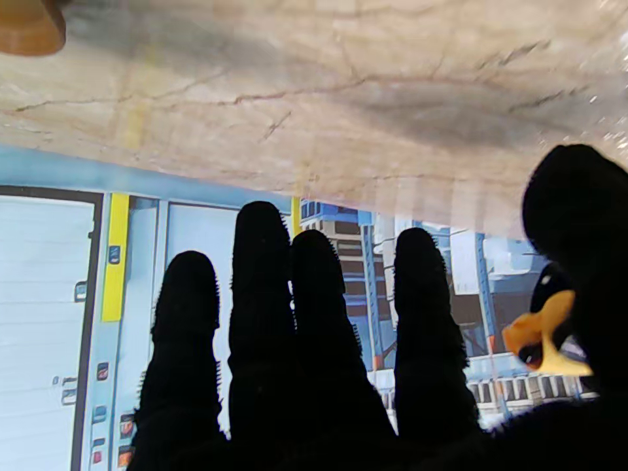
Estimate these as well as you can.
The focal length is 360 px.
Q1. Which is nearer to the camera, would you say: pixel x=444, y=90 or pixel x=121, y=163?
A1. Looks like pixel x=444, y=90.

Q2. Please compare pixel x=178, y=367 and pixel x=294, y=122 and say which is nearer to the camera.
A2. pixel x=178, y=367

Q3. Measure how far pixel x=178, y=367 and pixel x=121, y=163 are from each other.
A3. Around 36.4 cm.

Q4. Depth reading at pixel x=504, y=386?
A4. Roughly 59.0 cm from the viewpoint.

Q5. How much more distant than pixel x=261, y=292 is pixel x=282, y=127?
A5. Depth difference is 17.1 cm.

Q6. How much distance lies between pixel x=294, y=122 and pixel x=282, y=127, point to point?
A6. Somewhere around 1.5 cm.

